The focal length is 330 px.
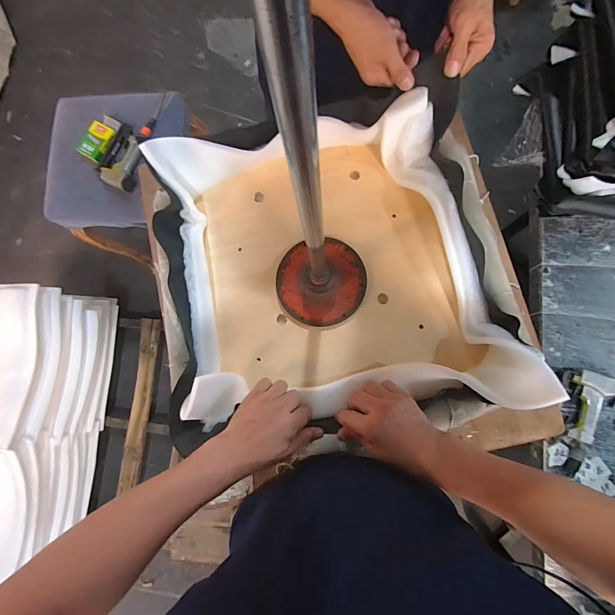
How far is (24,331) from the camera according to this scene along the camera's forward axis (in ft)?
4.167

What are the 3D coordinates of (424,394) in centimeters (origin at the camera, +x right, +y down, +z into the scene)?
(17.0, 12.6, 47.1)

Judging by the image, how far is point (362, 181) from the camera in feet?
1.842

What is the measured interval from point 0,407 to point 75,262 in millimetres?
746

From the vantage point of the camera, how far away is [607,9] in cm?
69.0

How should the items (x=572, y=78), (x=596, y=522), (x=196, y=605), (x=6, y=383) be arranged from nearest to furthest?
(x=196, y=605)
(x=596, y=522)
(x=572, y=78)
(x=6, y=383)

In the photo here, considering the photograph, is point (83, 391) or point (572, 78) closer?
point (572, 78)

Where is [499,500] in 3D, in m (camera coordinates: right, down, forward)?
(0.206, 0.207, 0.350)

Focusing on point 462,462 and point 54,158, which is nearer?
point 462,462

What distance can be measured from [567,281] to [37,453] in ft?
6.150

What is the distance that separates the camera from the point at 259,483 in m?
0.555

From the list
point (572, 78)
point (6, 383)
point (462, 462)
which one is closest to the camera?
point (462, 462)

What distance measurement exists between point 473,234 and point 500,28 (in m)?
1.816

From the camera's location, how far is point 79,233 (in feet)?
4.036

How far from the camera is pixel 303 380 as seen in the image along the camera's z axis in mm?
527

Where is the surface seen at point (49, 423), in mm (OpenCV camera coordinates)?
(-1034, 464, 1308)

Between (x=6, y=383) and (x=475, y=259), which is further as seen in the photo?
(x=6, y=383)

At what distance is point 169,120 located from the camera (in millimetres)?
1037

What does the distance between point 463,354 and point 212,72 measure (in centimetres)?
207.5

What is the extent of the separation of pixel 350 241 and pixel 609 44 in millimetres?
740

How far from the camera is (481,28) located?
17.16 inches

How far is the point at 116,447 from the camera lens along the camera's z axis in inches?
66.10

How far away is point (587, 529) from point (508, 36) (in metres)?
2.150
